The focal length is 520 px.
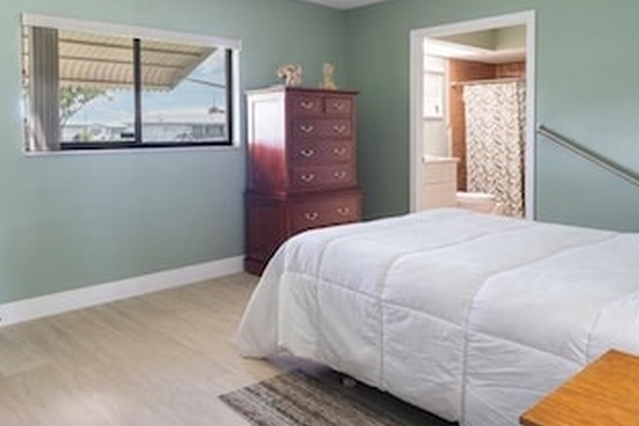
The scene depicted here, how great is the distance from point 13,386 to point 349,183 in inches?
121

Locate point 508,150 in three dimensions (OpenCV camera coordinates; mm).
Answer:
(2181, -814, 6702)

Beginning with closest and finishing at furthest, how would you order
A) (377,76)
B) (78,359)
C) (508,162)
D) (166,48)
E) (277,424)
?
1. (277,424)
2. (78,359)
3. (166,48)
4. (377,76)
5. (508,162)

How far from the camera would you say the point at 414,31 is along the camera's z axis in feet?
15.3

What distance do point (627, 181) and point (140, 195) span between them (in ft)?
10.8

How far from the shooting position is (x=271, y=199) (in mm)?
4214

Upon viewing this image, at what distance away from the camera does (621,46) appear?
3.75 m

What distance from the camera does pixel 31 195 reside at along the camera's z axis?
309 cm

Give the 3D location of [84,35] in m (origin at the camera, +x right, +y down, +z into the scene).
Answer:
(-1.63, -1.23, 3.25)

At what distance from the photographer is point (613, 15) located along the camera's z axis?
12.3 ft

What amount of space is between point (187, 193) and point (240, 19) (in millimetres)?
1543

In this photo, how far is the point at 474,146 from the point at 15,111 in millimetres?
5666

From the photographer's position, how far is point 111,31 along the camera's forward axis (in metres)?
3.30

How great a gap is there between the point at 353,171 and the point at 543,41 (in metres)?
1.76

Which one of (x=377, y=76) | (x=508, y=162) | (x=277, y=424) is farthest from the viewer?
(x=508, y=162)

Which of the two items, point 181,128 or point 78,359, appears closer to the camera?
point 78,359

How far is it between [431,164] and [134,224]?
3389mm

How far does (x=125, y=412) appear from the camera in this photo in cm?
226

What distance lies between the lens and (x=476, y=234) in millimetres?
2833

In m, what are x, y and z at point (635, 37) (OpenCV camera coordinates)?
(2.01, -1.18, 3.69)

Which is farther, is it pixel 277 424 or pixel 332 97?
pixel 332 97

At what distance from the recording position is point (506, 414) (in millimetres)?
1983

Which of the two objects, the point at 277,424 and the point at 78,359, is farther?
the point at 78,359
